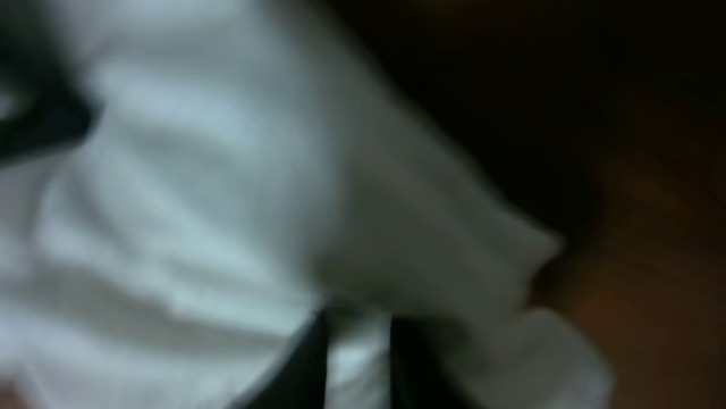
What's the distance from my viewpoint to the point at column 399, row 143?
0.115 m
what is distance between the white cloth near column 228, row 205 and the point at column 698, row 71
0.146 m
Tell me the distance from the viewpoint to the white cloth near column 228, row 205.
0.125 m
